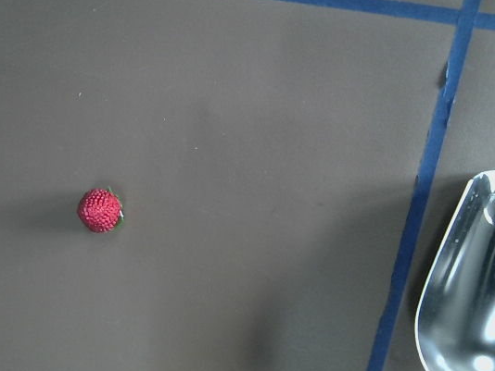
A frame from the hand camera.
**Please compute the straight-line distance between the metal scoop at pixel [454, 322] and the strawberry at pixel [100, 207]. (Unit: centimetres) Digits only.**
24.2

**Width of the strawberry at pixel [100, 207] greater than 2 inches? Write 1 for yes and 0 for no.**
0

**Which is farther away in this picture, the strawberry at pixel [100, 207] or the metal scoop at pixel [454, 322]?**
strawberry

